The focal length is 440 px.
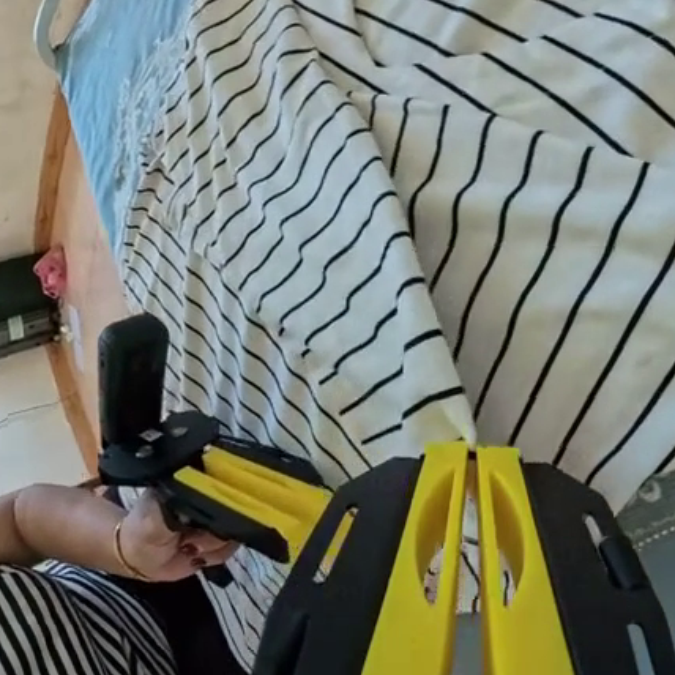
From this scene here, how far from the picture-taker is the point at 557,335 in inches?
7.42

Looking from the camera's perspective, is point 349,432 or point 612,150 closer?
point 612,150

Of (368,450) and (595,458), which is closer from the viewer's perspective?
(595,458)

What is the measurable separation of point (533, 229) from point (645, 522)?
0.519ft

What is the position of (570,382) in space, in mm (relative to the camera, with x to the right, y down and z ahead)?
(107, 17, 184)

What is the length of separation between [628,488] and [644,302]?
0.275ft

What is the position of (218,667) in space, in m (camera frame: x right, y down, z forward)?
(-0.221, 0.485, 0.560)

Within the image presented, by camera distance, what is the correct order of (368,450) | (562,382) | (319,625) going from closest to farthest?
1. (319,625)
2. (562,382)
3. (368,450)

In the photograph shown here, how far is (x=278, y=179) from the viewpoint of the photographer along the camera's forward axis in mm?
310

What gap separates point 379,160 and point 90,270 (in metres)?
2.913

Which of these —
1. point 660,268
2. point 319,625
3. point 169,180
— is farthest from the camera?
point 169,180

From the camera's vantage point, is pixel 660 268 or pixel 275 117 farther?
pixel 275 117

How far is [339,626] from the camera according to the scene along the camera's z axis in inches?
2.49

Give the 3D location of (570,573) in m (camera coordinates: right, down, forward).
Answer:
(0.041, 0.042, 0.063)

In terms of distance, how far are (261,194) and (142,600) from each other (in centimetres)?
59.8

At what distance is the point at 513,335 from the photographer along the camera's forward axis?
204 millimetres

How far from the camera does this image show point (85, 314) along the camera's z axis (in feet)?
9.512

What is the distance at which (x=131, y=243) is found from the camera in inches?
20.81

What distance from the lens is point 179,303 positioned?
463mm

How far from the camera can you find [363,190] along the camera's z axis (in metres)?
0.250

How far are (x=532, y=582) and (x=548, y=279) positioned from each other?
0.159m

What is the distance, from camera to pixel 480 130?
204mm

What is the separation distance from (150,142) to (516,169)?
0.416m
